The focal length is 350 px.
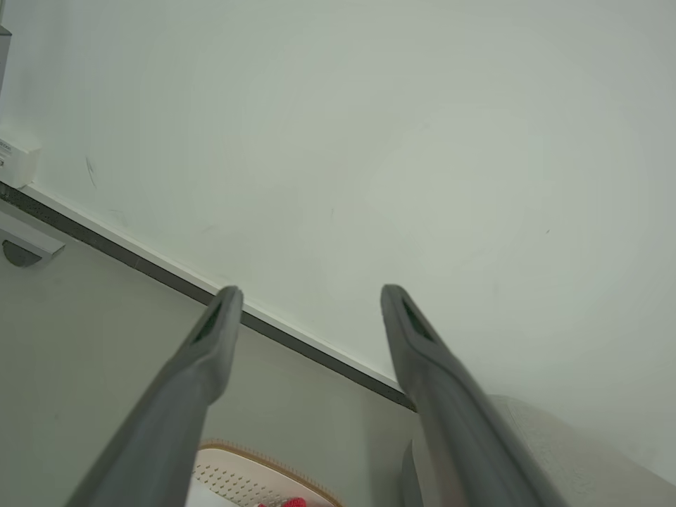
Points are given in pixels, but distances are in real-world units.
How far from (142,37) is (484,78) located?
1.949 feet

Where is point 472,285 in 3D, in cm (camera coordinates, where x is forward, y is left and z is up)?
(82.2, -31.1, -7.5)

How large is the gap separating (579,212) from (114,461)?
2.898ft

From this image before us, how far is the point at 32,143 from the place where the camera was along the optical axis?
617mm

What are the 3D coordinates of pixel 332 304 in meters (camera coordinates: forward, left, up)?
(0.836, 0.012, -0.124)

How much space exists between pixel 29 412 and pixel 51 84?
572 millimetres

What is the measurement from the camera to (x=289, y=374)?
0.815 meters

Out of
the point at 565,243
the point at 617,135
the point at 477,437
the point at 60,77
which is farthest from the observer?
the point at 565,243

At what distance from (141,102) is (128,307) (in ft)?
1.333

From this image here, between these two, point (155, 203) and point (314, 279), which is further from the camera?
point (314, 279)

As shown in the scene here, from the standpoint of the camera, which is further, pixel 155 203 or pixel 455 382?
pixel 155 203

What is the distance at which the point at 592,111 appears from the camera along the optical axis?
0.655 metres

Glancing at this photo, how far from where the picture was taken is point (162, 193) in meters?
0.687

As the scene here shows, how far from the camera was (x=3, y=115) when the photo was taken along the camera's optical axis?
0.596m

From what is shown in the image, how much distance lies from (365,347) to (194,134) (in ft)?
2.111

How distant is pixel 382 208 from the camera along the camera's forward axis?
72.6 centimetres

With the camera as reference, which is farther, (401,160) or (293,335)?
(293,335)

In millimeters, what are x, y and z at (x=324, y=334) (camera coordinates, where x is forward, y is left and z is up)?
(879, 32, -209)

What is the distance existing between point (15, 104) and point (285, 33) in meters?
0.538

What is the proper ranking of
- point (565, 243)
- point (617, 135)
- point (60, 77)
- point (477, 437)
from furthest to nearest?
point (565, 243), point (617, 135), point (60, 77), point (477, 437)

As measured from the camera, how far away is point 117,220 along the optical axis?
70.9 centimetres

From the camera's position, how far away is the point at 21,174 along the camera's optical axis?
61.7 centimetres

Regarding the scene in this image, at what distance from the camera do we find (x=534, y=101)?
645 mm
